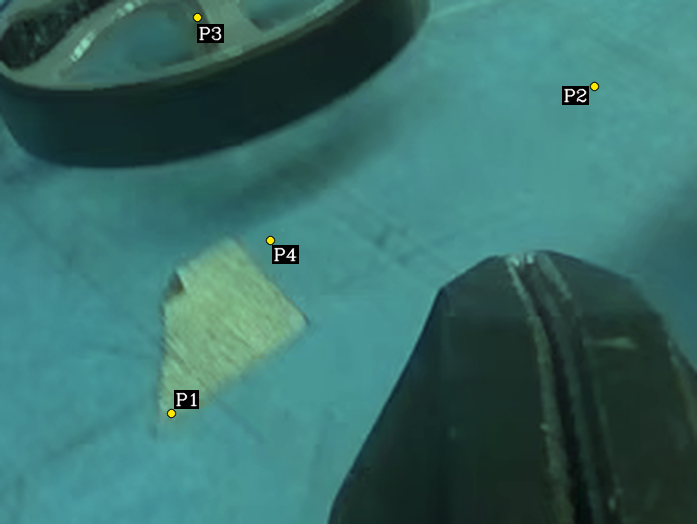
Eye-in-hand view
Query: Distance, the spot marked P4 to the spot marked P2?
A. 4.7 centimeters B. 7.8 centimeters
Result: B
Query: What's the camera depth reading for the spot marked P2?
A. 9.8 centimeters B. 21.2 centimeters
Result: B
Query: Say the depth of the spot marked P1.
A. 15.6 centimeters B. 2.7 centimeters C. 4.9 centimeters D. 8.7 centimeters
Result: A
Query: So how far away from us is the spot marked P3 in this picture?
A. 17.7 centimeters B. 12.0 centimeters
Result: A
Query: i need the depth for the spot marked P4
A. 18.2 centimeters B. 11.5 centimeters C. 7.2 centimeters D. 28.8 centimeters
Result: A
